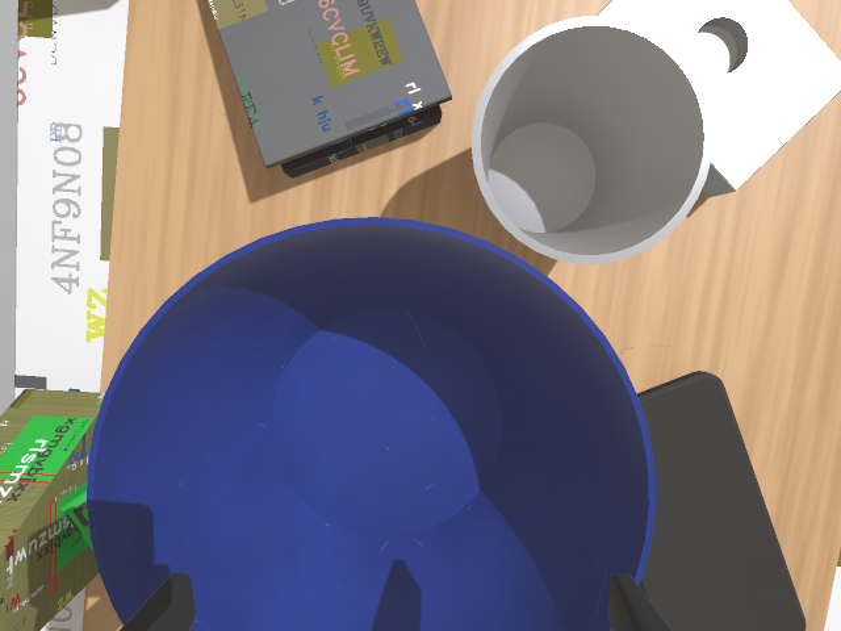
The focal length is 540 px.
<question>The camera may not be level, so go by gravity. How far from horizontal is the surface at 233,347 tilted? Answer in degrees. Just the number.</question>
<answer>65</answer>
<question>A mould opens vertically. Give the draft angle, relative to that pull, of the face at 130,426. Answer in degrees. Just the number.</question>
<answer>10</answer>
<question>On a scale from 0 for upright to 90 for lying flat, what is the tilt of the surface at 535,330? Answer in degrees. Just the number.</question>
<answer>21</answer>
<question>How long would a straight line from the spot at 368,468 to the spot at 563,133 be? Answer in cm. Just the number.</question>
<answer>17.9</answer>
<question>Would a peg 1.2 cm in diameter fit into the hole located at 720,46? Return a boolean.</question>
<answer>True</answer>
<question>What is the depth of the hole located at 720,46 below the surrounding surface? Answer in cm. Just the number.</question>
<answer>0.8</answer>
